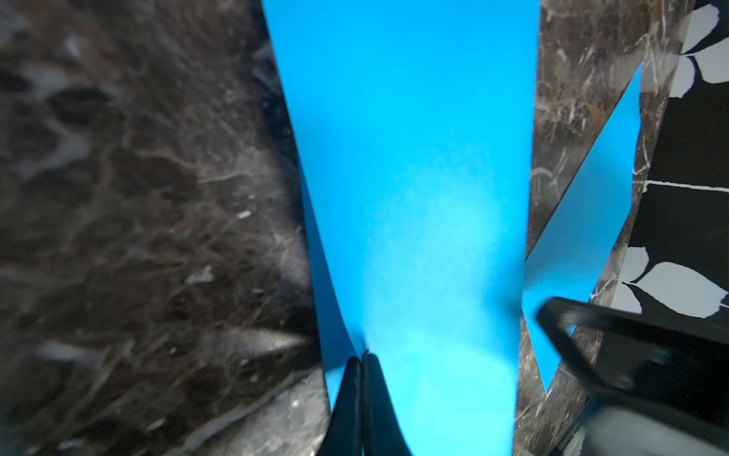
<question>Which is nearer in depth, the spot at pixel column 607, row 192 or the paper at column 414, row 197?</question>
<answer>The paper at column 414, row 197.</answer>
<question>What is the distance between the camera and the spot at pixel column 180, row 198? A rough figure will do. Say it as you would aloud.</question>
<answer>Six centimetres.</answer>
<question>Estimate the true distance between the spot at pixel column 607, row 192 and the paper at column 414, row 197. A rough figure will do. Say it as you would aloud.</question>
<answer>Thirty-four centimetres.</answer>
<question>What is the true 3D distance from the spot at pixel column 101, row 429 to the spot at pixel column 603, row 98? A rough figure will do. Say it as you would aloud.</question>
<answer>Thirty-seven centimetres.</answer>
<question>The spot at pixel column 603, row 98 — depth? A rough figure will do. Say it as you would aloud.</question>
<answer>Twenty-three centimetres.</answer>
